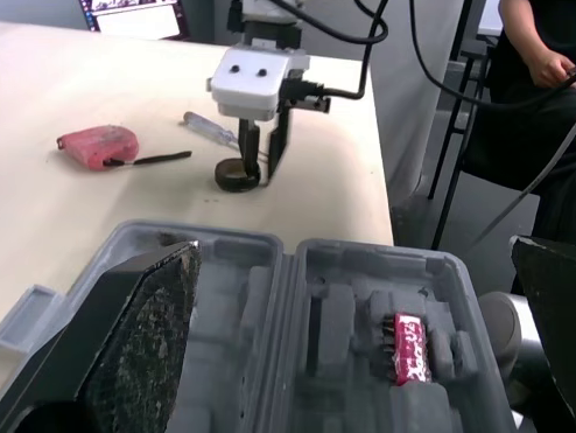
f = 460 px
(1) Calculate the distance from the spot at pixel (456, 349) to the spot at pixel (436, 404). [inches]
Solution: The distance is about 1.8 in.
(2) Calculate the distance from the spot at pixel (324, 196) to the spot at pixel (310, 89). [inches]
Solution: The distance is about 3.9 in.
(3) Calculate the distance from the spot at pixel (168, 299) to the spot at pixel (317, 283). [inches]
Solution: The distance is about 8.6 in.
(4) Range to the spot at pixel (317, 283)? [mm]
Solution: It's about 297 mm away.
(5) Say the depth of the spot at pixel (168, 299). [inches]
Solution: That's 3.4 in.
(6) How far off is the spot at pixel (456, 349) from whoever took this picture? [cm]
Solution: Its depth is about 25.9 cm.
